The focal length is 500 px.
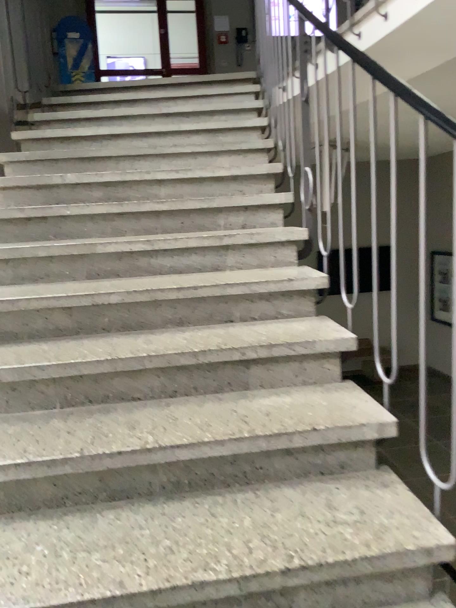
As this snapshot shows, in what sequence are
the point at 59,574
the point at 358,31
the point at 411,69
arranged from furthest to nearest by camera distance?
the point at 411,69, the point at 358,31, the point at 59,574

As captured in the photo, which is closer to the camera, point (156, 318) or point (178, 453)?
point (178, 453)

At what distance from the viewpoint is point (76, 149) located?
3.03m

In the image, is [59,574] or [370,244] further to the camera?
[370,244]

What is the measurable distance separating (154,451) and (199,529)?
22 cm

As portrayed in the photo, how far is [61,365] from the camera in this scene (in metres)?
1.55

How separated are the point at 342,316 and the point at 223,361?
0.53 metres

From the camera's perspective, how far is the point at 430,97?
3281 millimetres

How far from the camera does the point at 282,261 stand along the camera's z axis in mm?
2148

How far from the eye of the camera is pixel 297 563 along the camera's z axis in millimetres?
1063

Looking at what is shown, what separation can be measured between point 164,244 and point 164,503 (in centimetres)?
115

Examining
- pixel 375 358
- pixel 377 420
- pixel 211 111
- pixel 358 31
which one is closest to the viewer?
pixel 377 420

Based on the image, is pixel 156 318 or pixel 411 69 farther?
pixel 411 69

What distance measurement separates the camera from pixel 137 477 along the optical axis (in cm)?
134

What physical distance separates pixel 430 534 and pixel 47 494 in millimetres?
947

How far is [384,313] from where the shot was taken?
148 cm

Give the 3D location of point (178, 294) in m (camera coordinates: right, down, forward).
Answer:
(-0.18, -0.01, 1.87)

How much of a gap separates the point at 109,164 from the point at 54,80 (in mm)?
1808

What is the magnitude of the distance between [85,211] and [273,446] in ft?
5.10

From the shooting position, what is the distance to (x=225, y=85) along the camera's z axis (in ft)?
12.8

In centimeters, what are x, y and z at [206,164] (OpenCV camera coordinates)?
(-11, -73, 275)

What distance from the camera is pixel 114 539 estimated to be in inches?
46.0

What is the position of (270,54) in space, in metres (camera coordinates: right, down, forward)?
(0.24, -1.33, 2.76)
